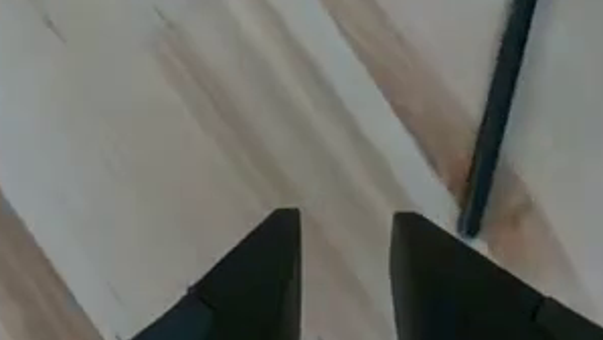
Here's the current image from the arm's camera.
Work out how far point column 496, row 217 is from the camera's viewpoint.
approximately 0.158 metres
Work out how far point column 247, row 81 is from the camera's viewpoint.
approximately 0.155 metres
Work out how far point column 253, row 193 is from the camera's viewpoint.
approximately 0.157 metres
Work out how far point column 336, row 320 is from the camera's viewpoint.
approximately 0.160 metres
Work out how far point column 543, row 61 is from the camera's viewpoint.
approximately 0.155 metres
